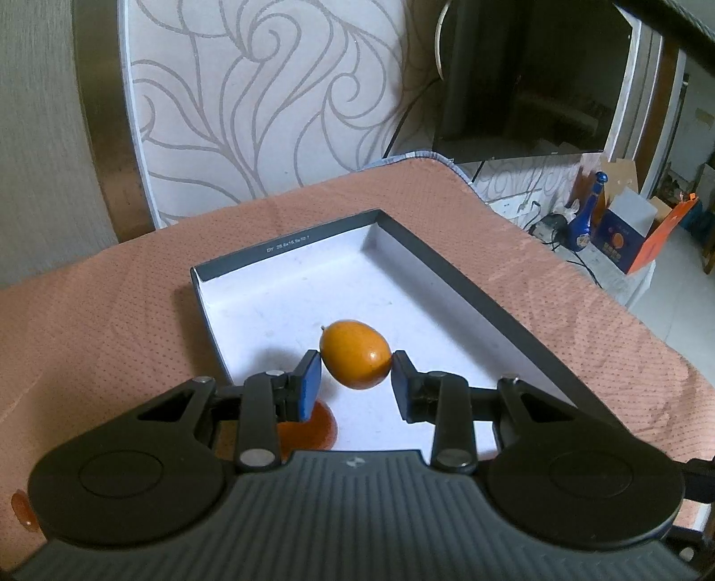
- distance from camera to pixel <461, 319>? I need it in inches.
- 9.6 in
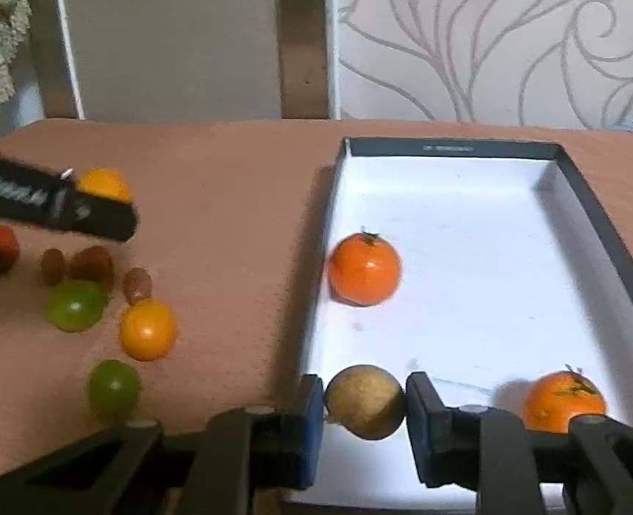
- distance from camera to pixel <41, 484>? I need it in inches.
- 2.7 in
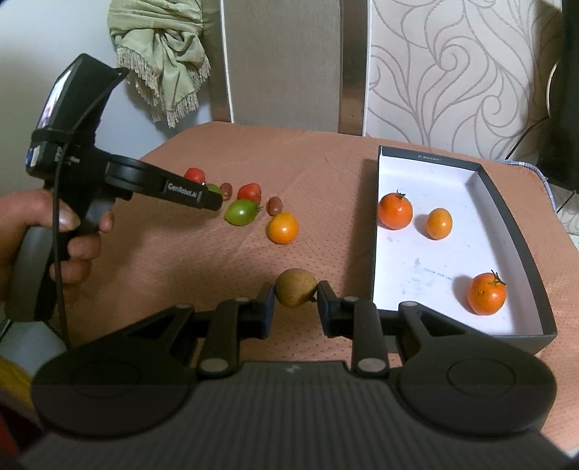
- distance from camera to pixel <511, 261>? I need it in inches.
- 8.7 in
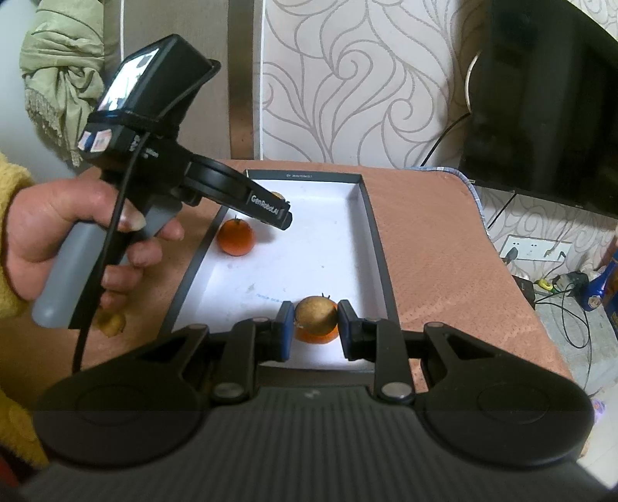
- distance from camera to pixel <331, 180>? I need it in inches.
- 16.2 in
